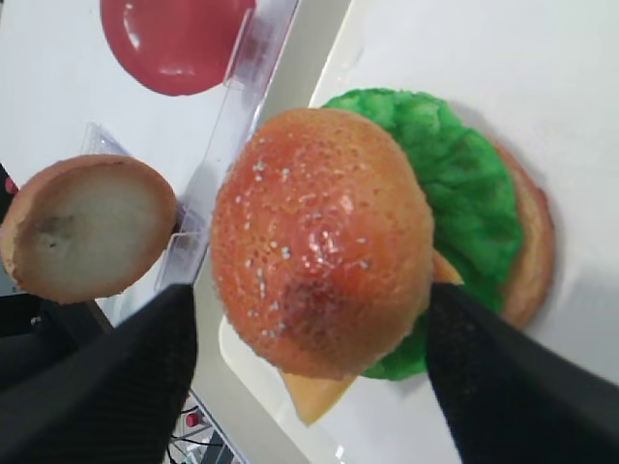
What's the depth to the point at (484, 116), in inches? 7.4 inches
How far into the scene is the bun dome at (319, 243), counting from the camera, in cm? 12.3 centimeters
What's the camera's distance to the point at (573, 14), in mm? 166 millimeters
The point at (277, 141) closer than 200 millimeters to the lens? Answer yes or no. yes
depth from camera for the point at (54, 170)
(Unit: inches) 9.7 inches
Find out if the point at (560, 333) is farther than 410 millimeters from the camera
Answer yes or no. no
